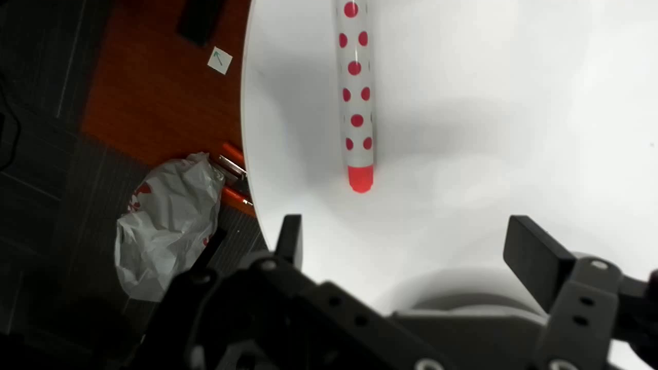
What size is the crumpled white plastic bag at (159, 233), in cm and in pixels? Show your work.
Physical size ~ 36.9 cm
Edge pixels: (121, 287), (210, 163)
Size in pixels = sqrt((210 - 121)**2 + (287 - 163)**2) = 153 px
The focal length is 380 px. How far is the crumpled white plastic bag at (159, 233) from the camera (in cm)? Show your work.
Depth = focal length * physical size / size in pixels = 380 * 36.9 / 153 = 91.6 cm
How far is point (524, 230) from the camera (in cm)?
14.4
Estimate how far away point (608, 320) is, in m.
0.085
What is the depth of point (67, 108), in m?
1.040
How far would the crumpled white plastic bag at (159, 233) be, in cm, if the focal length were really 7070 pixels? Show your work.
Depth = focal length * physical size / size in pixels = 7070 * 36.9 / 153 = 1705.1 cm
